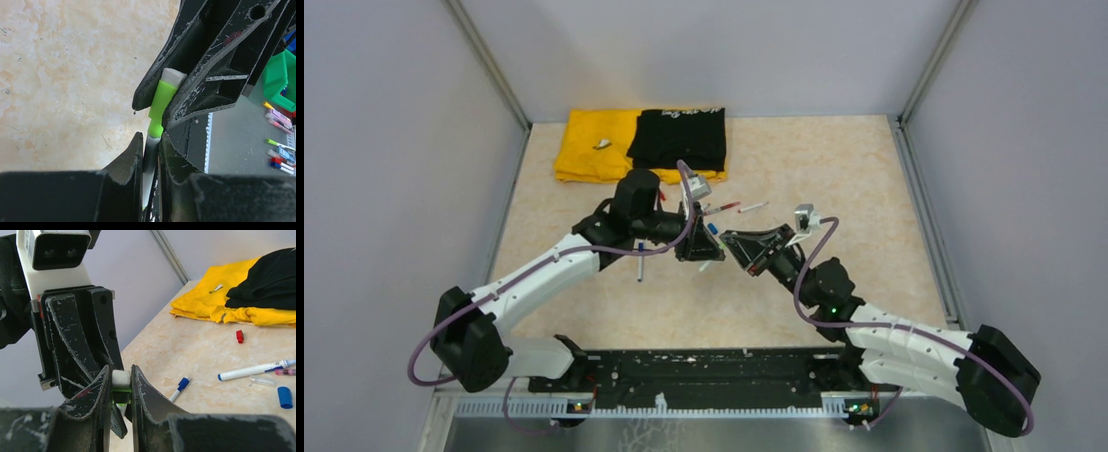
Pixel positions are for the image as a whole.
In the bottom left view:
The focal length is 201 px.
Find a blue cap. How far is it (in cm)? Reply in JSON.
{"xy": [285, 397], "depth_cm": 29.9}
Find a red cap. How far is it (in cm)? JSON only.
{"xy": [239, 336], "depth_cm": 44.6}
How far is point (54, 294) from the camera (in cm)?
16.5
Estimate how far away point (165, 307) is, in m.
0.841
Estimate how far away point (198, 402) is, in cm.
40.5
